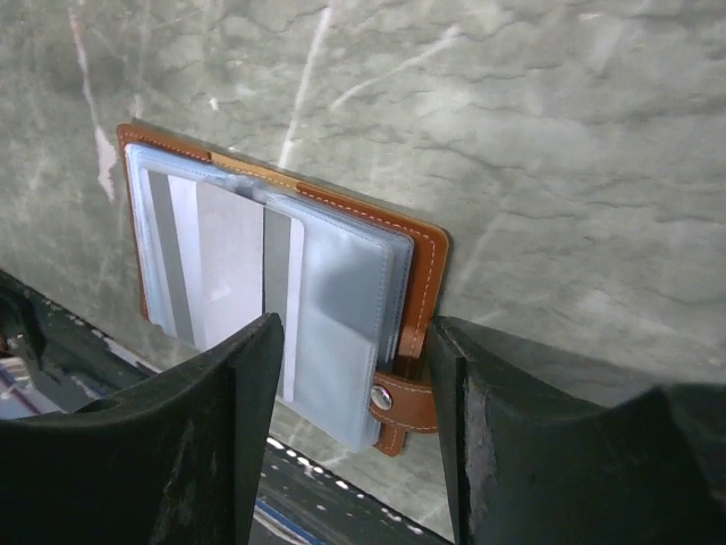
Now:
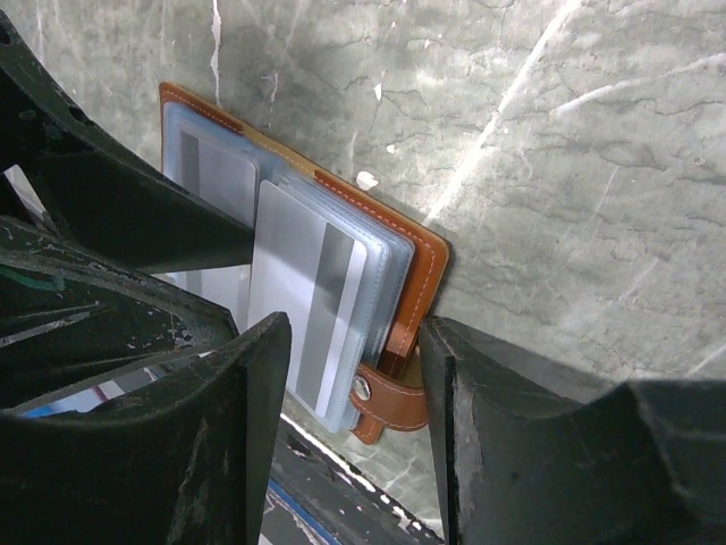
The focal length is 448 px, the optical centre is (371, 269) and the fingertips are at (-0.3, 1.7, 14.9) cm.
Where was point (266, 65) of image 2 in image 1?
[127, 89]
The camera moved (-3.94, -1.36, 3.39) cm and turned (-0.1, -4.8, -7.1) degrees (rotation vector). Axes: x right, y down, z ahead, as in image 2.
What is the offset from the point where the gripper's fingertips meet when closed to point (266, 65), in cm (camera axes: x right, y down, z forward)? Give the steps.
In image 1: (127, 89)
Lens distortion: small
Corrected for the turn = (127, 89) rotated by (0.1, 4.8, 7.1) degrees = (196, 70)
Disparity in x = 196 − 266 = -70 px
Pixels from centre = 196 − 371 = -175 px
Depth = (focal length × move right − pixels from centre × move ahead) ÷ disparity = (448 × (-3.94) − (-175) × 3.39) ÷ (-70) = (-1765.12 − (-593.25)) ÷ (-70) = -1171.87 ÷ (-70) = 16.7 cm
Right of the camera = (x − centre x) × depth ÷ focal length = (266 − 371) × 16.7 ÷ 448 = -3.9 cm
Down from the camera = (y − centre y) × depth ÷ focal length = (65 − 269) × 16.7 ÷ 448 = -7.6 cm
From the fingertips = (right, down, depth) − fingertips = (-3.9, -7.6, 16.7) − (-0.3, 1.7, 14.9) = (-3.6, -9.3, 1.8) cm
Would closing now pinch that exact spot? no
